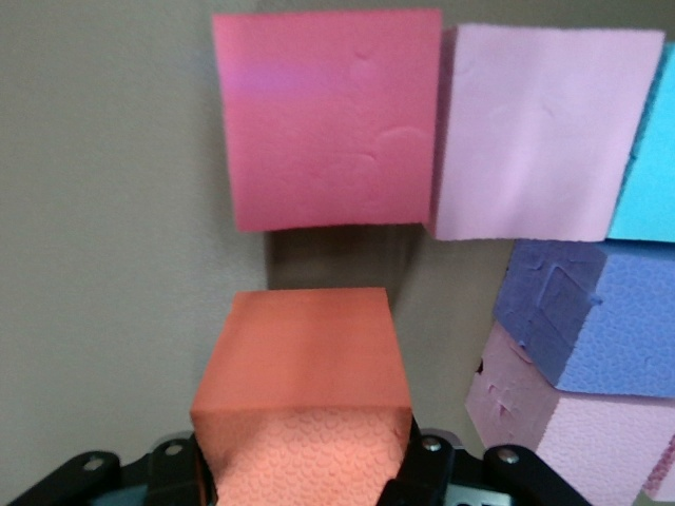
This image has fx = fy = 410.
Seen from the camera, of the spot at [109, 40] and the orange block at [306, 369] the further one is the spot at [109, 40].
The depth of the spot at [248, 256] is 7.6 inches.
The z-distance from the camera to the spot at [161, 314] is 7.9 inches.
The camera sees the light blue block at [647, 179] at a depth of 5.0 inches.
From the camera, the spot at [33, 210] is more distant than the spot at [587, 311] by 1.2 inches.
Depth comparison of the periwinkle block at [590, 333] and the spot at [84, 166]: the farther is the spot at [84, 166].
